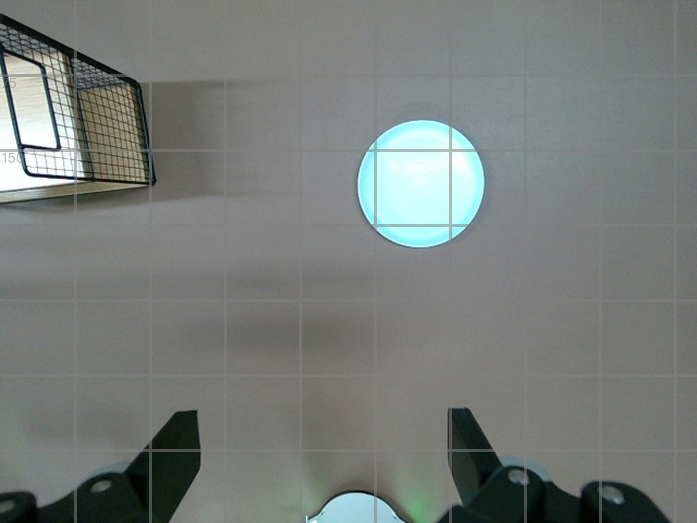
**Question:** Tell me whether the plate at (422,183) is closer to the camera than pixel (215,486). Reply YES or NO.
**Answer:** YES

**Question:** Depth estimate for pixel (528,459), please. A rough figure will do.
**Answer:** 690 mm

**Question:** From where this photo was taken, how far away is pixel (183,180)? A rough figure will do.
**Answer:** 666 mm

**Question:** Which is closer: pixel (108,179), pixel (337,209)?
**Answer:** pixel (108,179)

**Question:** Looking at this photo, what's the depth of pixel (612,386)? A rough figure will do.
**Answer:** 659 mm

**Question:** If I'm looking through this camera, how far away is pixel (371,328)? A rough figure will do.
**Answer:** 678 mm

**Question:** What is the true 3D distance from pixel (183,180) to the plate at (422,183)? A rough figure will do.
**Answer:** 374 mm

